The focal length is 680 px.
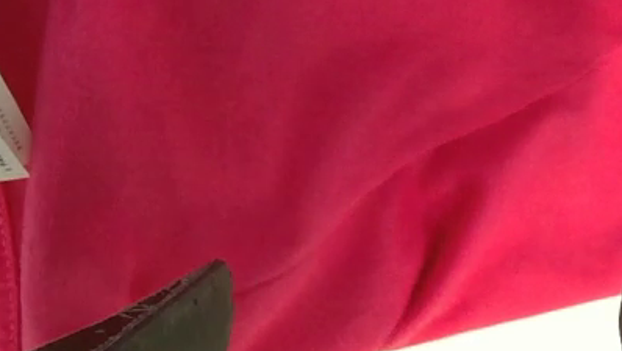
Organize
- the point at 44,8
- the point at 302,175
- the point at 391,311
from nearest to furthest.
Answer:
1. the point at 44,8
2. the point at 302,175
3. the point at 391,311

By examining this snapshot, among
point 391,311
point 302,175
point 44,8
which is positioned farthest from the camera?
point 391,311

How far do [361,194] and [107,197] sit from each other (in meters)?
0.063

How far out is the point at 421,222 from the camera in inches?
7.71

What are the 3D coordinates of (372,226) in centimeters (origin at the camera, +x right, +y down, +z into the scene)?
(1.8, 1.5, 19.2)

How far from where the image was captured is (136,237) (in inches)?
6.94

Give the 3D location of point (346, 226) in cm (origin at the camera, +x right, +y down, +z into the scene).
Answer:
(1.0, 1.4, 18.9)

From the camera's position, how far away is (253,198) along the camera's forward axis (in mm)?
177

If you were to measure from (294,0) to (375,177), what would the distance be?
5.0cm

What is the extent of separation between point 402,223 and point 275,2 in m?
0.071

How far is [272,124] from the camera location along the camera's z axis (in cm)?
17.2

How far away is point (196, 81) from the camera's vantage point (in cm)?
16.6

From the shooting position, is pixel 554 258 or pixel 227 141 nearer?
pixel 227 141

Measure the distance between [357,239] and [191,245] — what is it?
1.77 inches

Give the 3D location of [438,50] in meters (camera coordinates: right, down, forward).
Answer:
(0.033, -0.032, 0.172)

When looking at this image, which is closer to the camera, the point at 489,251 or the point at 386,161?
the point at 386,161

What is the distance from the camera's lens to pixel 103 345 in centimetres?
10.1

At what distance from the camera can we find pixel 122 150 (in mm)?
167

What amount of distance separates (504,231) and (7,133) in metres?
0.134

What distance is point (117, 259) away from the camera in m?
0.177

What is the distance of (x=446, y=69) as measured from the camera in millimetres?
174

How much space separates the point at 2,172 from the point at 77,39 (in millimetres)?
34

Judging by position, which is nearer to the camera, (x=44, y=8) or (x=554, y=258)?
(x=44, y=8)
